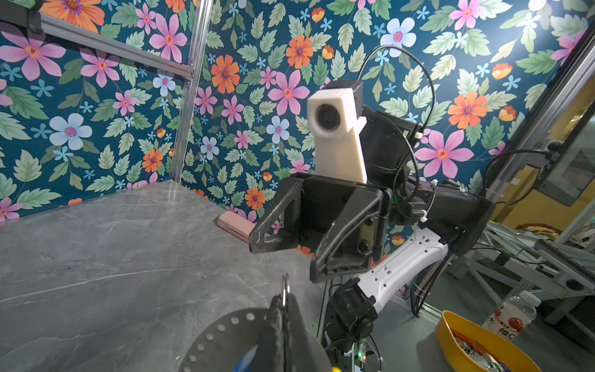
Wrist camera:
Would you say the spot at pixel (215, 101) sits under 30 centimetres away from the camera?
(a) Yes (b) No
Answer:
(b) No
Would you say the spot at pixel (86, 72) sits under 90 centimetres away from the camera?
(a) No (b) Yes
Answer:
(b) Yes
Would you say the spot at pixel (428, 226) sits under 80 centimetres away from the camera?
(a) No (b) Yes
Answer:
(b) Yes
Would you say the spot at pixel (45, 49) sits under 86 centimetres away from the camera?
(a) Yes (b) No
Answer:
(a) Yes
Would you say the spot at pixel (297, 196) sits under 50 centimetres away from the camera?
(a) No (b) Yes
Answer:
(b) Yes
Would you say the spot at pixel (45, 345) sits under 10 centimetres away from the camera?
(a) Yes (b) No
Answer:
(b) No
